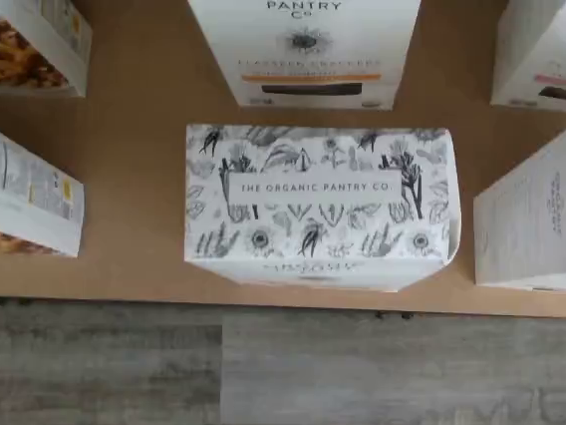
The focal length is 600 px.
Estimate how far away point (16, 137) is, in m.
0.480
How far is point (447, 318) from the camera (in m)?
0.507
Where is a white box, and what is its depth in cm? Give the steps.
Position in the image: (304, 54)
Edge pixels: (214, 54), (406, 54)
Apparent span = 406 - 214 = 192 px
Actual span ≈ 11.7 cm
Depth = focal length * actual span / apparent span = 600 * 11.7 / 192 = 36.6 cm
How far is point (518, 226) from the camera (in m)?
0.337
